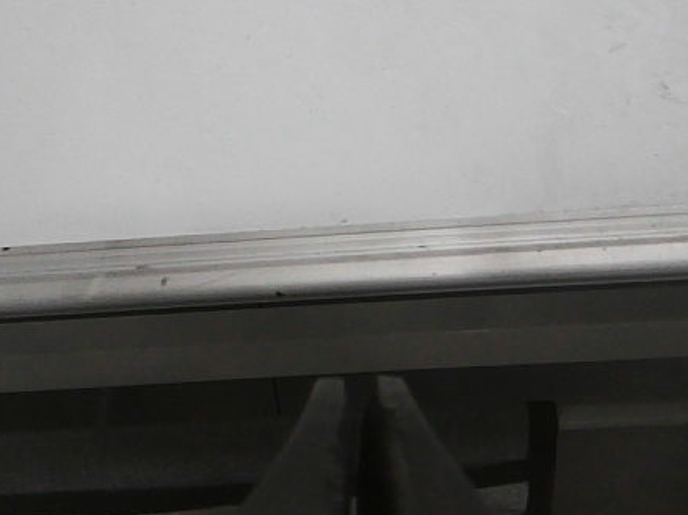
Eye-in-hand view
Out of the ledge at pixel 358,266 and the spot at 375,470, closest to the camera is the spot at 375,470.
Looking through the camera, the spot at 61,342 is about 24 cm away.
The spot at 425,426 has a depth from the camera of 10 cm.
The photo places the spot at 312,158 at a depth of 23 cm.
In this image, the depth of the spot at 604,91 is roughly 22 cm.
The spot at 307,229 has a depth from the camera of 23 cm.
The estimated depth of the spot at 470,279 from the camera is 22 cm.
